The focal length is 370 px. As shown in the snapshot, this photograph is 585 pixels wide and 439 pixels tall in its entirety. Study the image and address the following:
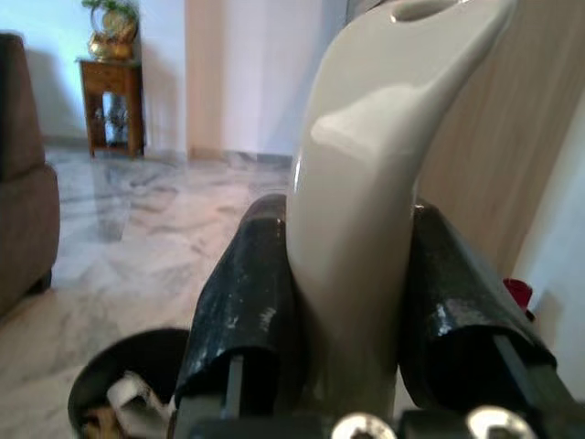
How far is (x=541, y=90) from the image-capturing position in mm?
932

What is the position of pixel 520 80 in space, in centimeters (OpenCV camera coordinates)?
(57.5, -34.3, 92.7)

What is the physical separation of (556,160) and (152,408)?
1150 millimetres

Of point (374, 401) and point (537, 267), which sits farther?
point (537, 267)

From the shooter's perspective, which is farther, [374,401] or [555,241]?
[555,241]

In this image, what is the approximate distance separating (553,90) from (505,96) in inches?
4.50

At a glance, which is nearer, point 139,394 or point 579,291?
point 139,394

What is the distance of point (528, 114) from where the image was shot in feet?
3.128

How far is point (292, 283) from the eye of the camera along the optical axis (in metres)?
0.064

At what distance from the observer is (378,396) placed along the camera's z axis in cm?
6.8

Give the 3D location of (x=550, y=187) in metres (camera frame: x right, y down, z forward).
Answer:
(0.716, -0.080, 1.020)

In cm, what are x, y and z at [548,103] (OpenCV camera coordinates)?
(65.6, -28.7, 94.2)

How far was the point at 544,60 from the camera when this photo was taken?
911 millimetres

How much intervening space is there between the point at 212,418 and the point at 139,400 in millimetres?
753

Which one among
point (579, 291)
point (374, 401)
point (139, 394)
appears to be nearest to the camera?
point (374, 401)

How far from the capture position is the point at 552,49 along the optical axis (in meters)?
0.902

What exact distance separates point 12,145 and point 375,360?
1.167 m

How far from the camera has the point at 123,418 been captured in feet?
2.230

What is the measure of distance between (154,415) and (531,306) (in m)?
1.031

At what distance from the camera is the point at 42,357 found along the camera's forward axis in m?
0.980

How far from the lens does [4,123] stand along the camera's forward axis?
92.6cm

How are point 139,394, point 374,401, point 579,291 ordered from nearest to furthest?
1. point 374,401
2. point 139,394
3. point 579,291
